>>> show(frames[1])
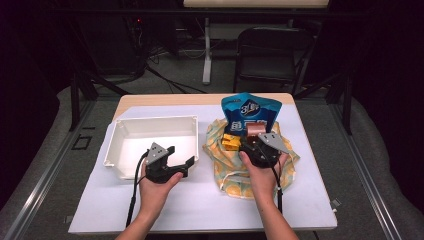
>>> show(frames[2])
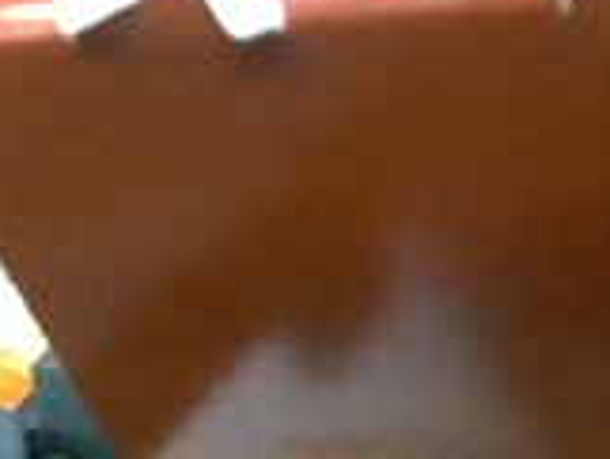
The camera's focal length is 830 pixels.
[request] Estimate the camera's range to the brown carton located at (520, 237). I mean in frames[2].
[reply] 4.0 cm
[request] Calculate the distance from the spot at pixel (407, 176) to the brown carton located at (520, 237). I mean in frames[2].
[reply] 0.7 cm
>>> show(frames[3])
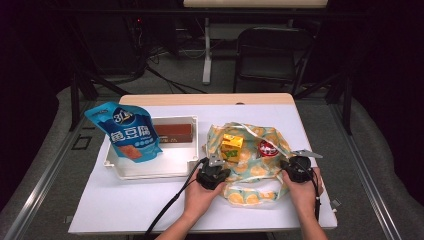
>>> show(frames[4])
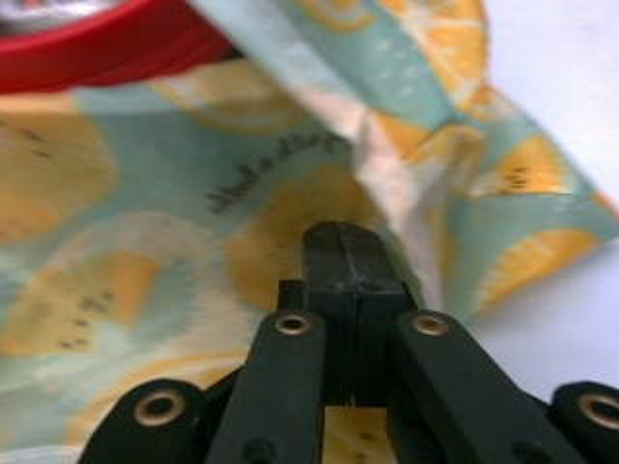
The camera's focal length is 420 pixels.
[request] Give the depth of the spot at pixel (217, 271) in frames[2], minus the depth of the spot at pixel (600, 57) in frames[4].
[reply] -11.1 cm
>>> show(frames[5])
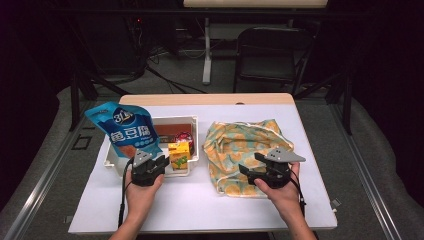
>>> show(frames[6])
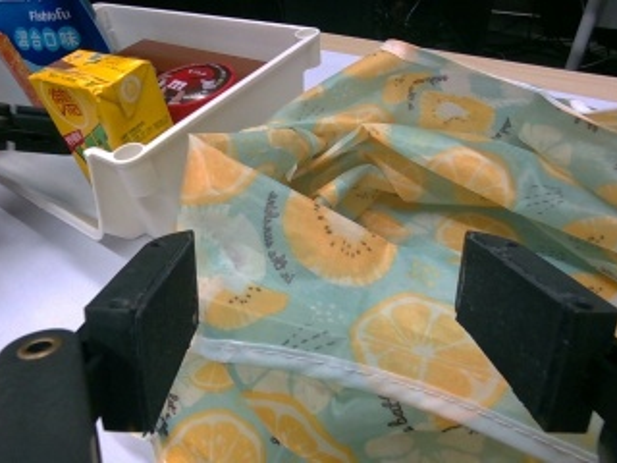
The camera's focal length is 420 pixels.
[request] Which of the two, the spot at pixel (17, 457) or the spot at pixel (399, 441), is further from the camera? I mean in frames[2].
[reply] the spot at pixel (17, 457)
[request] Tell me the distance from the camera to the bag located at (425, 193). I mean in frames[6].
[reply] 25.1 cm
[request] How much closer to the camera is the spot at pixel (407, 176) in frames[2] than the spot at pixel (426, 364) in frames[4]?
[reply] 2.2 cm
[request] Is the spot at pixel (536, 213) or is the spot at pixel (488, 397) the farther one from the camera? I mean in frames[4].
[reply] the spot at pixel (536, 213)
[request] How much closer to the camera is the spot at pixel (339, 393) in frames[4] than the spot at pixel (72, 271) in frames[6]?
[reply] 19.3 cm
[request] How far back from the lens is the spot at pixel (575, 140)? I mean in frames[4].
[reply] 14.5 cm
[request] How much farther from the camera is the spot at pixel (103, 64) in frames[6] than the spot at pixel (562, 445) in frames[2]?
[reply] 18.3 cm
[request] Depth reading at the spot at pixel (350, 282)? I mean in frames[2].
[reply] 4.4 cm
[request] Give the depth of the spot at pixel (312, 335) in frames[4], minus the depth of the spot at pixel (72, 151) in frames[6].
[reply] -20.2 cm
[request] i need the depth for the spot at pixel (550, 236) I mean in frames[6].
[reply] 22.5 cm
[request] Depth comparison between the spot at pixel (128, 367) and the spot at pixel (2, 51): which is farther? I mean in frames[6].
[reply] the spot at pixel (2, 51)
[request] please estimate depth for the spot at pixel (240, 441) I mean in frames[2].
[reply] 5.6 cm
